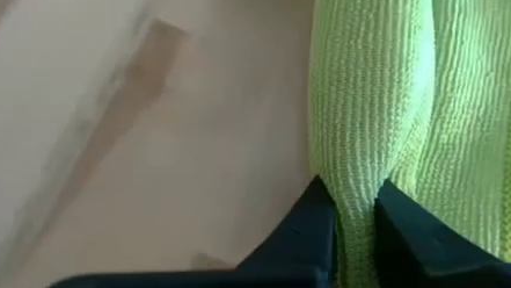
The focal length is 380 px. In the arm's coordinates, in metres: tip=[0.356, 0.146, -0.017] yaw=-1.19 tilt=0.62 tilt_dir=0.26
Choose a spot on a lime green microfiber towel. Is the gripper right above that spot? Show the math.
Lime green microfiber towel: pixel (429, 5)
Where the gripper would land: (349, 193)
Gap right in the image ≈ 0.023 m
Gap up in the image ≈ 0.055 m
Image right, in the arm's axes = (cos(yaw), sin(yaw)) = (cos(-1.19), sin(-1.19)) = (0.372, -0.928)
Image up, in the arm's axes = (-sin(yaw), cos(yaw)) = (0.928, 0.372)
Move = gap right · image right + gap up · image up = 0.023 · (0.372, -0.928) + 0.055 · (0.928, 0.372) = (0.060, -0.001) m
Target = tip + move = (0.356, 0.146) + (0.060, -0.001) = (0.416, 0.145) m
Distance to move = √(0.060² + (-0.001)²) = 0.060 m
Lined up (within 0.02 m)? 0.060 ≥ 0.02, so no
